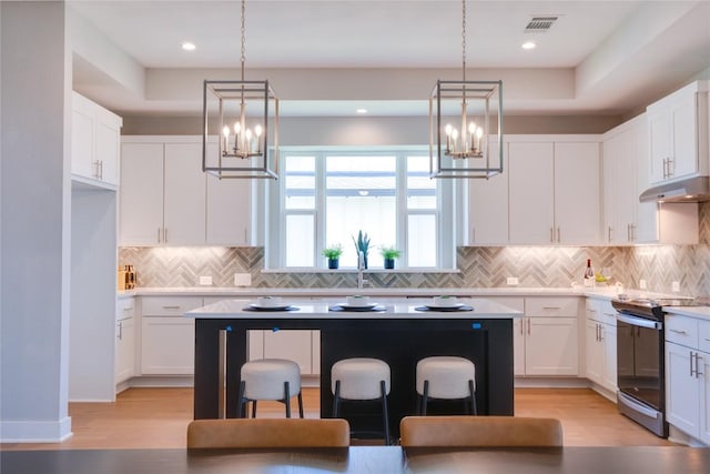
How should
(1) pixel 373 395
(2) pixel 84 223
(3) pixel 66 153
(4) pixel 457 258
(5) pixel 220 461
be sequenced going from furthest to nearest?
(4) pixel 457 258
(2) pixel 84 223
(3) pixel 66 153
(1) pixel 373 395
(5) pixel 220 461

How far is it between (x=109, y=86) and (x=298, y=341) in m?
2.91

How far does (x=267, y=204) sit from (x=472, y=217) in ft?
7.32

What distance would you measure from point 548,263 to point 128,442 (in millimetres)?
4404

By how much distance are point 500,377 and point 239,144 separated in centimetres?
214

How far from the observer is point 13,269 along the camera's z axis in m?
3.79

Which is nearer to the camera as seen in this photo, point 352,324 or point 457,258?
point 352,324

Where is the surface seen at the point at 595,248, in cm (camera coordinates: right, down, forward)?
(259, 12, 594)

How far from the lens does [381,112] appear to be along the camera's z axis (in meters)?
5.73

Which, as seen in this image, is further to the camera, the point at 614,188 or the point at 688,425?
the point at 614,188

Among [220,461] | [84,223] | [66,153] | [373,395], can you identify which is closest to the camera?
[220,461]

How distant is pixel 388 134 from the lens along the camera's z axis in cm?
592

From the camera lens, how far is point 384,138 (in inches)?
233

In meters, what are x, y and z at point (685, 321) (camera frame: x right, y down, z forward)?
(2.13, 0.54, 3.55)

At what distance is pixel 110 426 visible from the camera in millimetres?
4211

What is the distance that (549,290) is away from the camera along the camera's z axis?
558cm

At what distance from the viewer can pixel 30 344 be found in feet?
12.4

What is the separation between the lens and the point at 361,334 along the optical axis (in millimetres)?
3693

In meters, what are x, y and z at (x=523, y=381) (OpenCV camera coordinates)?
(1.68, 1.44, 5.49)

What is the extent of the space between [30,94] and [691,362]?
187 inches

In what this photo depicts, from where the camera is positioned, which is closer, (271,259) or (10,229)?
(10,229)

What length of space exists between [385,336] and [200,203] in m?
2.87

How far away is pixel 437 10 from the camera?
4.04m
